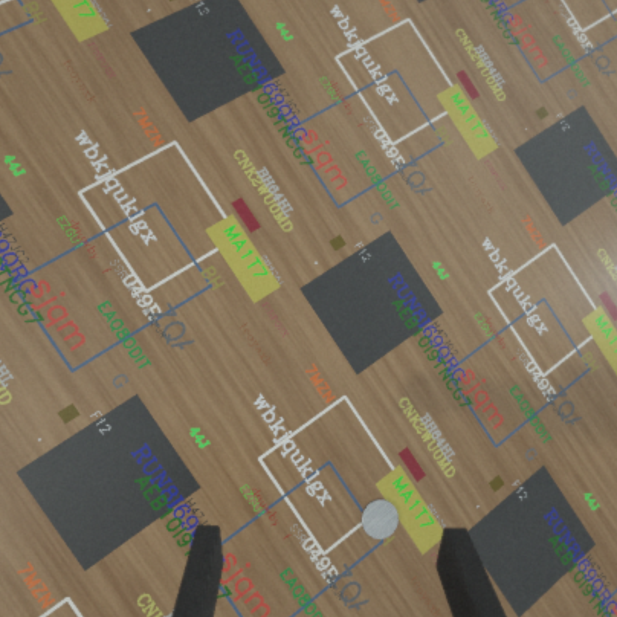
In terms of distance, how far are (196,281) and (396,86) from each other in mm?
167

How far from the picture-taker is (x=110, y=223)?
21.0 cm

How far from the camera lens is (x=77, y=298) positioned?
201 millimetres

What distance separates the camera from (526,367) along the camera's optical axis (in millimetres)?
246

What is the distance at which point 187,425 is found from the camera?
0.201 m

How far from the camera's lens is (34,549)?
0.178 m

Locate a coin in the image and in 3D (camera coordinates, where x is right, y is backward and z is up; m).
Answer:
[379,518], at (0.037, -0.211, -0.112)

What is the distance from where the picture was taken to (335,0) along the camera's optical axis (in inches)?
10.21

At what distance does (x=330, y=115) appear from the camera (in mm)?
246

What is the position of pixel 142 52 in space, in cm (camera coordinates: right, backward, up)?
(-8.9, -22.9, 13.5)

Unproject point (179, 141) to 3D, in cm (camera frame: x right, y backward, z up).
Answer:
(-6.9, -22.5, 8.8)

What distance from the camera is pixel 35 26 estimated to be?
21.9cm
